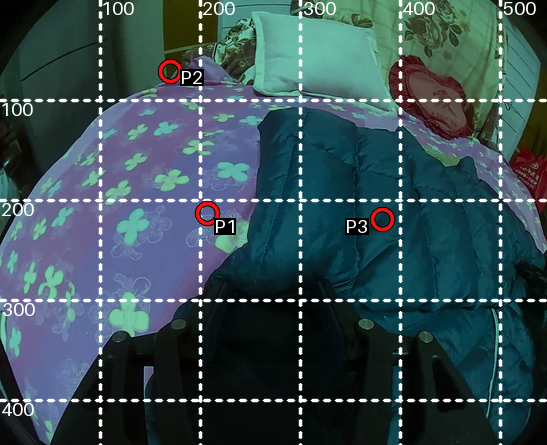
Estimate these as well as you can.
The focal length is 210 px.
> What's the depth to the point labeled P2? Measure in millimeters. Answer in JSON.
{"answer_mm": 805}
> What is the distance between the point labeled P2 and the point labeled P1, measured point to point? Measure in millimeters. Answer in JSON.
{"answer_mm": 1170}
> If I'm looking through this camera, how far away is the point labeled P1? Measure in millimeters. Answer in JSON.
{"answer_mm": 183}
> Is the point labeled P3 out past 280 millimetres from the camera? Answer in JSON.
{"answer": false}
